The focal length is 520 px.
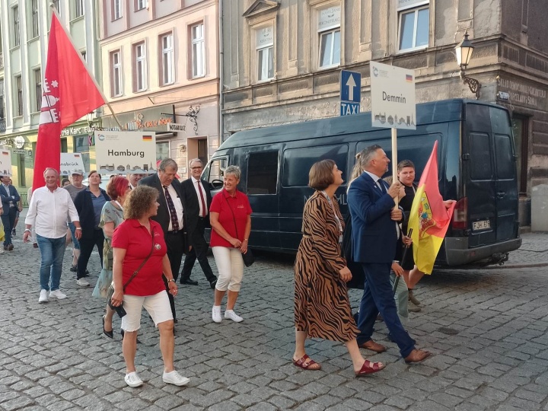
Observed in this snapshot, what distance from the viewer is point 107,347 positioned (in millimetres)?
4724

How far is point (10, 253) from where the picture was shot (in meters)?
10.8

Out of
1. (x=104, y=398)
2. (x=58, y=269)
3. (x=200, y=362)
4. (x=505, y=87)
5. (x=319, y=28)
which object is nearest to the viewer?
(x=104, y=398)

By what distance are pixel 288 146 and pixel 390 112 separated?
13.0ft

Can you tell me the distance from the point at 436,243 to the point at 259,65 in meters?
14.1

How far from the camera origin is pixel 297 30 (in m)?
16.4

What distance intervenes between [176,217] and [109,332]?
53.9 inches

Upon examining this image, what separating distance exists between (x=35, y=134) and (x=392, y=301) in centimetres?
2810

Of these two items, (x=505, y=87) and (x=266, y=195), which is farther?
(x=505, y=87)

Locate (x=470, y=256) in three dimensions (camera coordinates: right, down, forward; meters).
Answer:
(2.53, 0.65, 6.92)

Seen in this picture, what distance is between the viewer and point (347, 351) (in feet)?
15.1

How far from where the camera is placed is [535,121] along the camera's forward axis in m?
14.0

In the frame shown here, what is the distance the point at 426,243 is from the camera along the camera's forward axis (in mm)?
4823

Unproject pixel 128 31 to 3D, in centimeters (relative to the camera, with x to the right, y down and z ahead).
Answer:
(-626, -747, 2220)

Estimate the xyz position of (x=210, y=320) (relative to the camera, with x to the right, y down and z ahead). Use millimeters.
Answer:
(-681, 1234, 5579)

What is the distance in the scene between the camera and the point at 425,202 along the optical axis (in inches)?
187

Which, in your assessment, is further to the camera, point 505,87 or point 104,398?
point 505,87

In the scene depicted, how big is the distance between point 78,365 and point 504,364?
3449 millimetres

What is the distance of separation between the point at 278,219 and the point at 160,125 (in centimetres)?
1320

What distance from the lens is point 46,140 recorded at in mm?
7826

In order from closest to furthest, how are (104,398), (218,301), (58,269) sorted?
(104,398) < (218,301) < (58,269)

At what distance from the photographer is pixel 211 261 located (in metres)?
9.74
